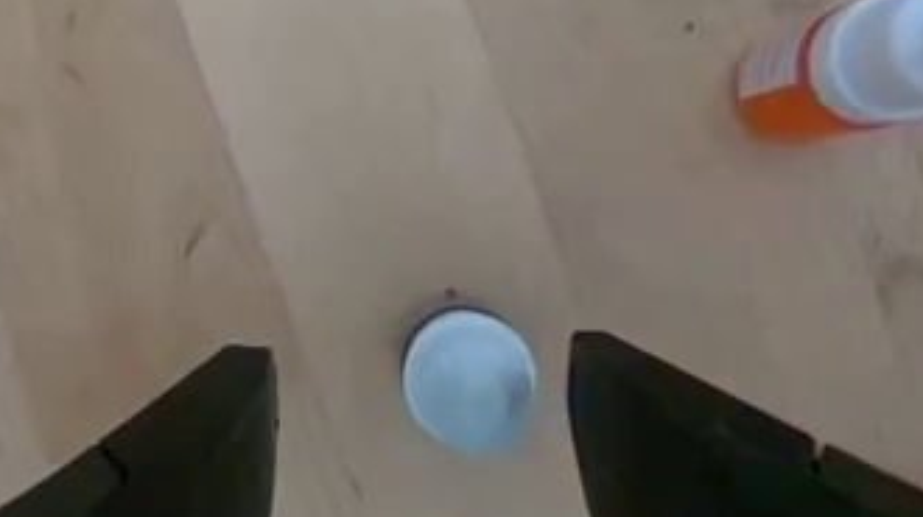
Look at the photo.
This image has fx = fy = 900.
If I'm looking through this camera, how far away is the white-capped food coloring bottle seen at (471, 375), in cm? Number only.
11.3
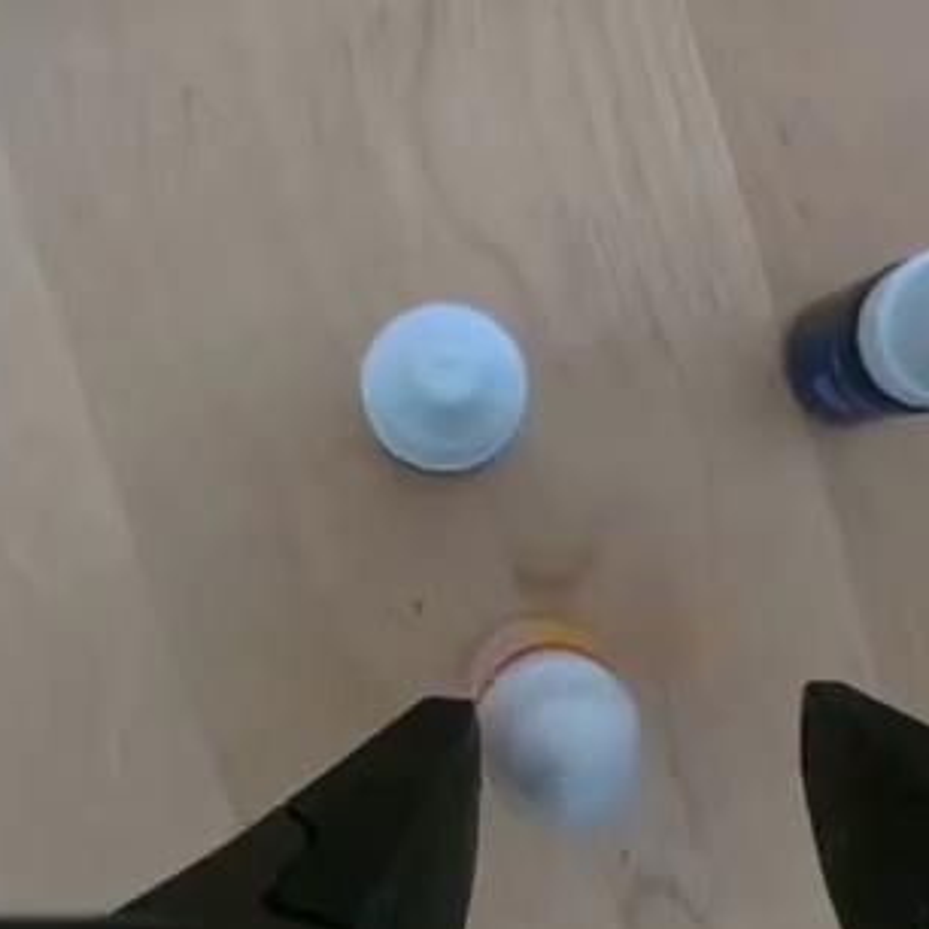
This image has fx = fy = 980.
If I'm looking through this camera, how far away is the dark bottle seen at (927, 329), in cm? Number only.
10.2
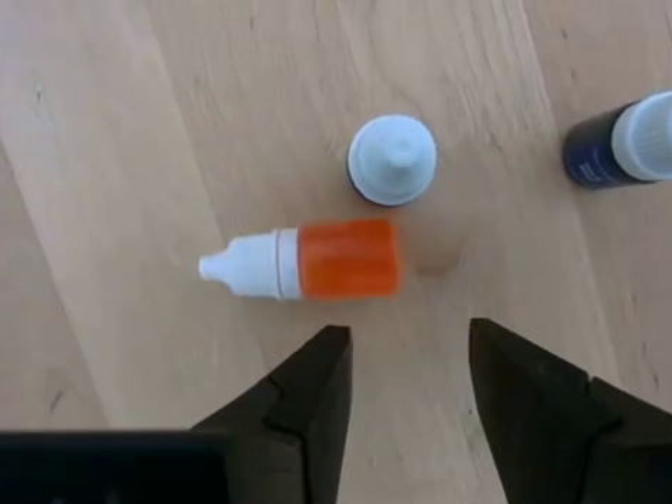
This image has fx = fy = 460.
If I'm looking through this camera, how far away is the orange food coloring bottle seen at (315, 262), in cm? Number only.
10.6
